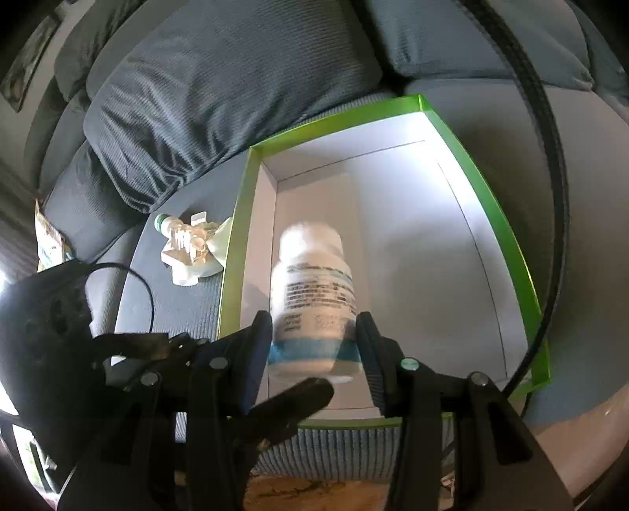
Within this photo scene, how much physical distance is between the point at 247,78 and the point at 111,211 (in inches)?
21.54

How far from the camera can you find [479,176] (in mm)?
137

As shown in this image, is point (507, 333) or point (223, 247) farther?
point (223, 247)

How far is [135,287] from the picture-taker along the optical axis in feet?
1.30

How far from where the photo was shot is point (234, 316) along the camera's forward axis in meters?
0.17

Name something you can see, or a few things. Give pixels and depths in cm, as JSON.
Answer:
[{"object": "bottle", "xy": [312, 298], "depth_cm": 11.8}, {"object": "green box", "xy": [487, 204], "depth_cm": 13.5}]

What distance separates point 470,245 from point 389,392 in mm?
162

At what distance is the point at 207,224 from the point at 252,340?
0.814ft

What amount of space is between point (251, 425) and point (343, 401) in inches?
4.58

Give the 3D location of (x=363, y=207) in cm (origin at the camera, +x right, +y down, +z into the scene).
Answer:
(4.7, -5.1, 23.8)

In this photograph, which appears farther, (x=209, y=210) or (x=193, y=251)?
(x=209, y=210)

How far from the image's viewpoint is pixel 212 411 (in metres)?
0.05

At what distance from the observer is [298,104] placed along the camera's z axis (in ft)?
1.16

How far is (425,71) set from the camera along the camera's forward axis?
307 mm

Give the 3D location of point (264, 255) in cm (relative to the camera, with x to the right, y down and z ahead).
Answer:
(-5.3, -0.2, 23.9)

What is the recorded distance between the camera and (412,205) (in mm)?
216

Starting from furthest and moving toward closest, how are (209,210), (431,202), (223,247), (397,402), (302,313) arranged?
(209,210) → (223,247) → (431,202) → (302,313) → (397,402)

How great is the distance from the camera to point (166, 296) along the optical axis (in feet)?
1.05
